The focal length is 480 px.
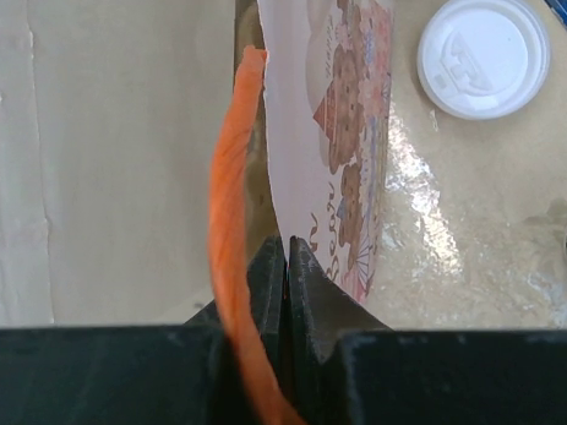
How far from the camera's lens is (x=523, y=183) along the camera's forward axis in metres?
0.376

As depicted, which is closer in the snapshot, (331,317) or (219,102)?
(331,317)

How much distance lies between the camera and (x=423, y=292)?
400 millimetres

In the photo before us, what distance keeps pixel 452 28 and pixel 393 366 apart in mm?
366

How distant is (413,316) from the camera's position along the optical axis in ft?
1.325

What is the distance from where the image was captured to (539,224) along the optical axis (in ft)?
1.244

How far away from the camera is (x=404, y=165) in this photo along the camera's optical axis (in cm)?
38.5

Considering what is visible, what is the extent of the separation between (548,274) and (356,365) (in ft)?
1.345

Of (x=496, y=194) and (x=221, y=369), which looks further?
(x=496, y=194)

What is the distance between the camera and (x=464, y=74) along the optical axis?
1.146 ft

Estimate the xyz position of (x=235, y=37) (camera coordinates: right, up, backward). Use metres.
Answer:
(-0.039, 0.144, -0.389)

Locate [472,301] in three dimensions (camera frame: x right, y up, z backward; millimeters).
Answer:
(155, -73, -396)

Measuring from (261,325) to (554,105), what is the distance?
14.50 inches

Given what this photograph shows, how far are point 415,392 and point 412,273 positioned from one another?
0.381 m

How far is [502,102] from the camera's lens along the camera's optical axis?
1.134 ft

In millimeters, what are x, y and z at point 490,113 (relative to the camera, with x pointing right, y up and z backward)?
(152, 73, -348)

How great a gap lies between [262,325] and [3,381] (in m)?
0.051

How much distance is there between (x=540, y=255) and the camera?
38.3 cm

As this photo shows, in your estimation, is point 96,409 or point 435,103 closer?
point 96,409

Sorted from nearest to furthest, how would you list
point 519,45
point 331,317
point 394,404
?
point 394,404 < point 331,317 < point 519,45

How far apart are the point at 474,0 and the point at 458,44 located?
0.033 m

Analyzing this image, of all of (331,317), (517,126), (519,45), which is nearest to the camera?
(331,317)

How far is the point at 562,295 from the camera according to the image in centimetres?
38.6
